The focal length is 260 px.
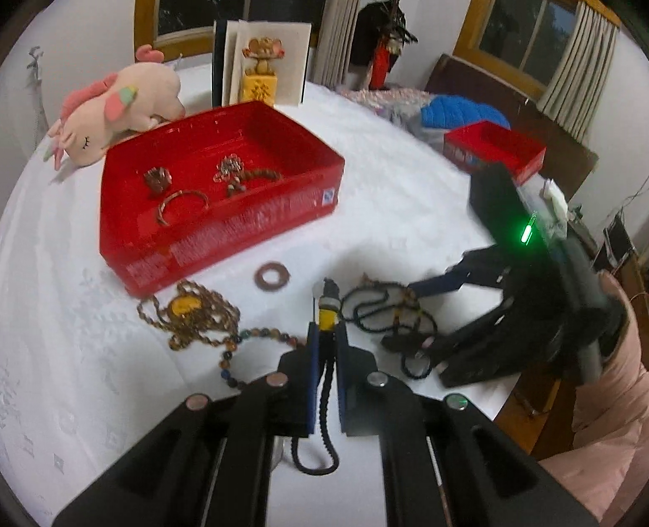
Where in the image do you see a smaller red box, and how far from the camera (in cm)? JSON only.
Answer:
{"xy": [493, 148], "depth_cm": 61.1}

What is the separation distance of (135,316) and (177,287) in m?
0.053

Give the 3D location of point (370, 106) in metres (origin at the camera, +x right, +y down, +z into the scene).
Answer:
(0.307, -1.073, 1.507)

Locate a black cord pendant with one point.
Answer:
[328,314]

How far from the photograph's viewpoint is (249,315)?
0.687 feet

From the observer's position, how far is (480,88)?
5.519 feet

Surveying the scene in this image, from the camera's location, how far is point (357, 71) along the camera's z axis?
199.6 centimetres

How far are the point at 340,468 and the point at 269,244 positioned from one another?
0.701ft

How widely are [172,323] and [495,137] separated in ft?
2.933

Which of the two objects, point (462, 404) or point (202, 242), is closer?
point (462, 404)

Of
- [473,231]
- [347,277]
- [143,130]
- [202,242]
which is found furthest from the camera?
[143,130]

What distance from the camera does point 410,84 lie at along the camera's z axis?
7.326ft

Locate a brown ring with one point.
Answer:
(273,277)

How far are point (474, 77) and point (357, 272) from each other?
267.9cm

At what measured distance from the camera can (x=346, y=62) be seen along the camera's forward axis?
1.787 m

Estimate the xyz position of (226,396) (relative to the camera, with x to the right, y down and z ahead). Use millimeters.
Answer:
(-75, 100, 167)

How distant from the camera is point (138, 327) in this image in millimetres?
183

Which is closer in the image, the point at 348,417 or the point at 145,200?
the point at 348,417

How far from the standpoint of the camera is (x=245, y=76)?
0.391m

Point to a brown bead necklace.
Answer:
(187, 311)

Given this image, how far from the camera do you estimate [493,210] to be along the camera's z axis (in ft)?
0.332

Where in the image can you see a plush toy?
[115, 110]
